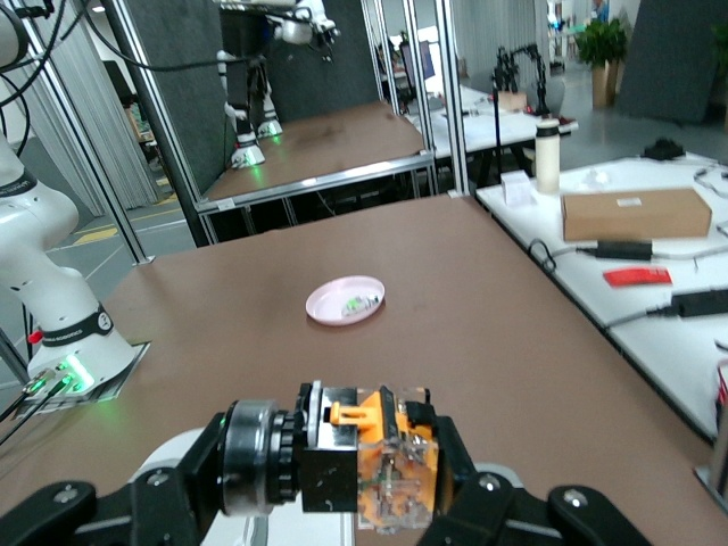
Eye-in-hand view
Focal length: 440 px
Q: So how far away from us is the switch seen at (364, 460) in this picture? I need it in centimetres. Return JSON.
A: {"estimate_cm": 12.5}
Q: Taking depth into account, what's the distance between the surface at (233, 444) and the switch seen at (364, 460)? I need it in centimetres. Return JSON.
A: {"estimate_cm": 3.8}
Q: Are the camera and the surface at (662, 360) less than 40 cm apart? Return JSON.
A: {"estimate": false}
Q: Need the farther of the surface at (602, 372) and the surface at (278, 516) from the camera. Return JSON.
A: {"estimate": "surface at (602, 372)"}
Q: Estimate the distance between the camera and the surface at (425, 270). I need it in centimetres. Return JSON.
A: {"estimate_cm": 108.7}
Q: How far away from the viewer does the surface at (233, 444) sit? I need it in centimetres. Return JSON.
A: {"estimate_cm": 12.8}
